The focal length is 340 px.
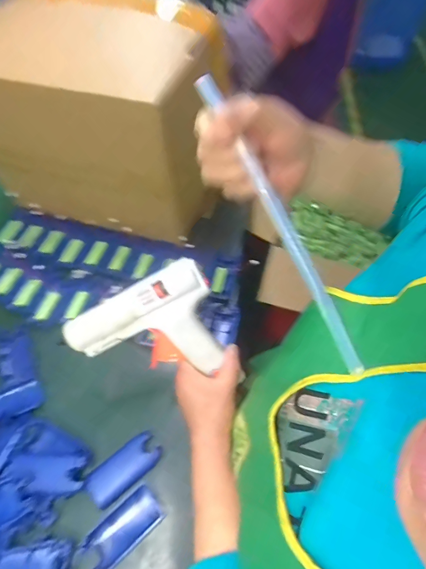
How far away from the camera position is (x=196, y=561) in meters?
0.353

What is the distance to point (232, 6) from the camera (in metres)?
1.170

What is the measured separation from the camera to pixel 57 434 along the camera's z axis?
1.507 feet

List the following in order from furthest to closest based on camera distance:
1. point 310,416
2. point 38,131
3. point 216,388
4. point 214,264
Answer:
point 214,264 > point 38,131 > point 216,388 > point 310,416

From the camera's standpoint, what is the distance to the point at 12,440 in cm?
45.1

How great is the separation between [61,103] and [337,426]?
0.476 meters

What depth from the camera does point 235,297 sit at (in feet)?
1.834

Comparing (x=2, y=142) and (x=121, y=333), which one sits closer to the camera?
(x=121, y=333)

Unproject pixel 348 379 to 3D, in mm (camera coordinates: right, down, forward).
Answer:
(111, 78, 283)

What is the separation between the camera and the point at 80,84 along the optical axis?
2.394 feet

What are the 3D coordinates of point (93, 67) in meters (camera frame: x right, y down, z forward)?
(-0.236, -0.425, 0.677)

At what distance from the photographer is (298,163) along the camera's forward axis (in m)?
0.321

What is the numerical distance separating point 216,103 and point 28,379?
1.460 feet

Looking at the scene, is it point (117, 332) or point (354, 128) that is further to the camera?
point (354, 128)

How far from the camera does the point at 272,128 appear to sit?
282 millimetres

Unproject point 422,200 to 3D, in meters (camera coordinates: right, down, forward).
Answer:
(0.203, -0.082, 0.335)

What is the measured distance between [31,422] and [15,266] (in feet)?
0.923

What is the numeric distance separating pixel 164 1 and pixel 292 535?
0.683m

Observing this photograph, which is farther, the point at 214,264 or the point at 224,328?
the point at 214,264

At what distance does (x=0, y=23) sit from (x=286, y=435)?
1045mm

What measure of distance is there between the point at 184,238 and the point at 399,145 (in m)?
0.325

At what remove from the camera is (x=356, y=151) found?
36.8 cm

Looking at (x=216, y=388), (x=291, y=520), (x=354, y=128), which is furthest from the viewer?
(x=354, y=128)
